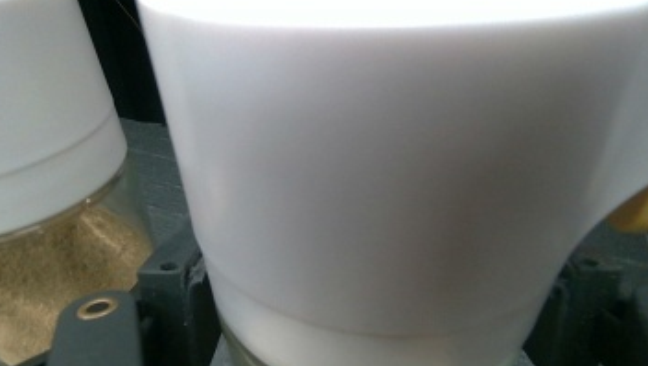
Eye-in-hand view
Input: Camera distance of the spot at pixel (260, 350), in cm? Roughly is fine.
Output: 7 centimeters
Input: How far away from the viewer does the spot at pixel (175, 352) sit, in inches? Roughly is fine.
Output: 3 inches
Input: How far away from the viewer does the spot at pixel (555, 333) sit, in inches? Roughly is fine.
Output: 3 inches
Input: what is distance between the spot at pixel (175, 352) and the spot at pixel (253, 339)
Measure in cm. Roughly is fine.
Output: 2 centimeters
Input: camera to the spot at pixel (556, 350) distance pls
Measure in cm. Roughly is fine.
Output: 8 centimeters
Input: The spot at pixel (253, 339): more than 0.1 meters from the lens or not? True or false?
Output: False
